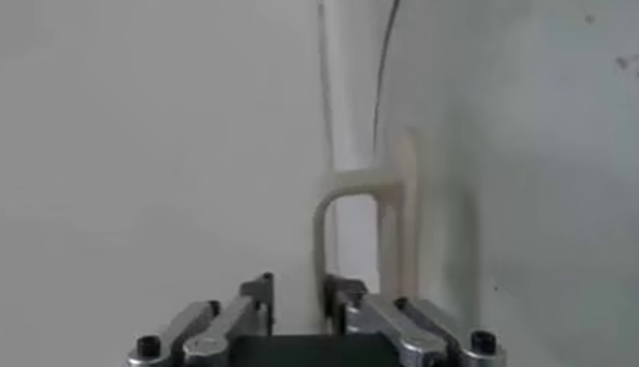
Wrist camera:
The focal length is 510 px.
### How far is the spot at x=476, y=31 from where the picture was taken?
About 19.0 centimetres.

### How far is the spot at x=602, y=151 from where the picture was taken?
About 13.4 centimetres.

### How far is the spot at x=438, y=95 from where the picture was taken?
About 23.4 centimetres.

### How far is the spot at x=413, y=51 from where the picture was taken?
About 26.0 centimetres.

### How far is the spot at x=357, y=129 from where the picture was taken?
About 44.0 centimetres.

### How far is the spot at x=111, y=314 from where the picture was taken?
About 60.2 centimetres.

